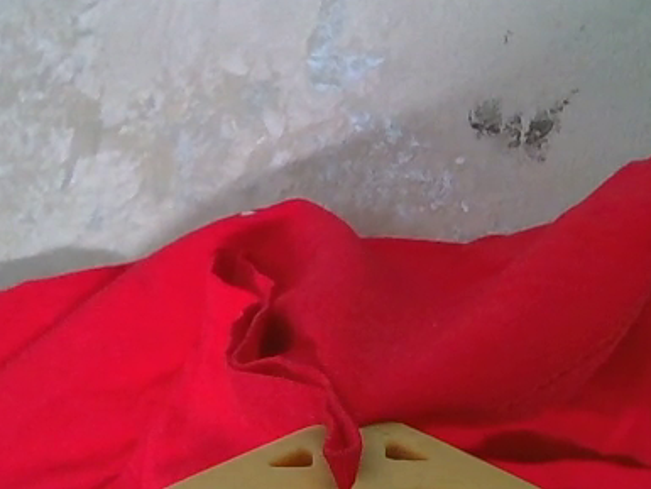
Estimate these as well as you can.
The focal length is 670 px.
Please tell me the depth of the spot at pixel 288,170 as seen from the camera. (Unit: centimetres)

About 26.0 centimetres.

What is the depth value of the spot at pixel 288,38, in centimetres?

About 26.3 centimetres.

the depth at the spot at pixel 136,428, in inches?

Somewhere near 10.7 inches.

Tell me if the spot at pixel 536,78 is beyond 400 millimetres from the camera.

no

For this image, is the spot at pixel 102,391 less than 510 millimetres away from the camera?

yes

